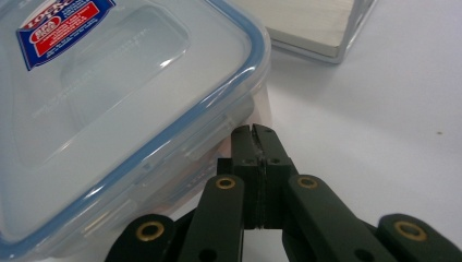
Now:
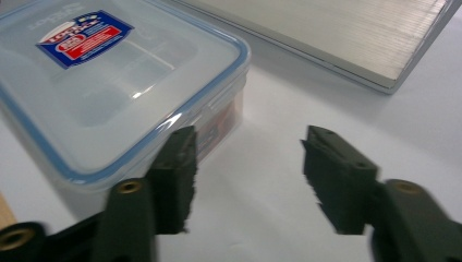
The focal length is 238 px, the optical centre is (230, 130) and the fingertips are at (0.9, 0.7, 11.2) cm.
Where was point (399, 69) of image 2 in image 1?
[342, 33]
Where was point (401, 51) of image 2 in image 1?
[346, 11]
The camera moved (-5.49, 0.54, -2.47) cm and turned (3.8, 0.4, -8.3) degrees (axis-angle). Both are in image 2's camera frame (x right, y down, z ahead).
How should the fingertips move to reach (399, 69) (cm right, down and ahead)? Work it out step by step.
Same point in image 1: (342, 33)
Lens distortion: small
Without the rotation = (342, 33) rotated by (-3.8, -0.4, 8.3) degrees = (349, 68)
Disparity in x = 349 − 399 = -50 px
Pixels from centre = 349 − 230 = 119 px
Depth = (focal length × move right − pixels from centre × move ahead) ÷ disparity = (238 × (-5.49) − 119 × (-2.47)) ÷ (-50) = (-1306.62 − (-293.93)) ÷ (-50) = -1012.69 ÷ (-50) = 20.3 cm
Right of the camera ≈ 14.6 cm
Down from the camera ≈ -5.3 cm
From the fingertips = (right, down, depth) − fingertips = (14.6, -5.3, 20.3) − (0.9, 0.7, 11.2) = (13.7, -6.0, 9.1) cm
Between the fingers? no
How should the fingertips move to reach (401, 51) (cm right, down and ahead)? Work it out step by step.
Same point in image 1: (346, 11)
Lens distortion: small
Without the rotation = (346, 11) rotated by (-3.8, -0.4, 8.3) degrees = (355, 48)
Disparity in x = 355 − 401 = -46 px
Pixels from centre = 355 − 230 = 125 px
Depth = (focal length × move right − pixels from centre × move ahead) ÷ disparity = (238 × (-5.49) − 125 × (-2.47)) ÷ (-46) = (-1306.62 − (-308.75)) ÷ (-46) = -997.87 ÷ (-46) = 21.7 cm
Right of the camera ≈ 15.8 cm
Down from the camera ≈ -7.3 cm
From the fingertips = (right, down, depth) − fingertips = (15.8, -7.3, 21.7) − (0.9, 0.7, 11.2) = (14.9, -8.0, 10.5) cm
Between the fingers? no
